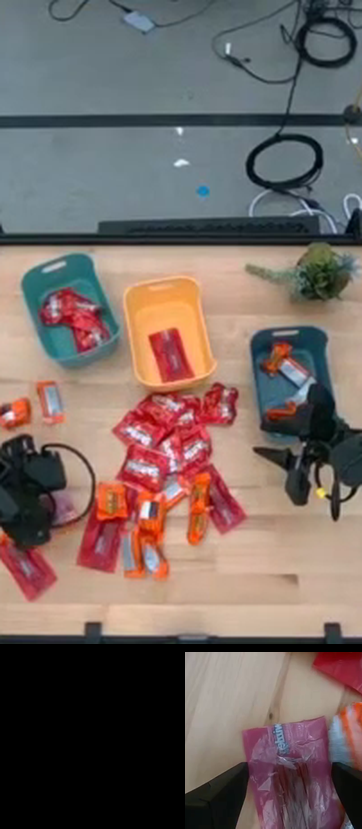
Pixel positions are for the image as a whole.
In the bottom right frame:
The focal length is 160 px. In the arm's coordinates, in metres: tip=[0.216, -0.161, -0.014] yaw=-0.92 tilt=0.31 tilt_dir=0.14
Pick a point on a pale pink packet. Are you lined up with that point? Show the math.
Pale pink packet: at (290, 767)
Spot straight below the gripper: (289, 770)
Offset right in the image ≈ 0.000 m
Offset up in the image ≈ 0.003 m
Image right, in the arm's axes = (cos(yaw), sin(yaw)) = (cos(-0.92), sin(-0.92)) = (0.606, -0.796)
Image up, in the arm's axes = (-sin(yaw), cos(yaw)) = (0.796, 0.606)
Move = offset right × image right + offset up × image up = 0.000 × (0.606, -0.796) + 0.003 × (0.796, 0.606) = (0.002, 0.002) m
Goal = tip + move = (0.216, -0.161) + (0.002, 0.002) = (0.218, -0.159) m
Length of the move = √(0.002² + 0.002²) = 0.003 m
Lined up (within 0.02 m)? 0.003 < 0.02, so yes
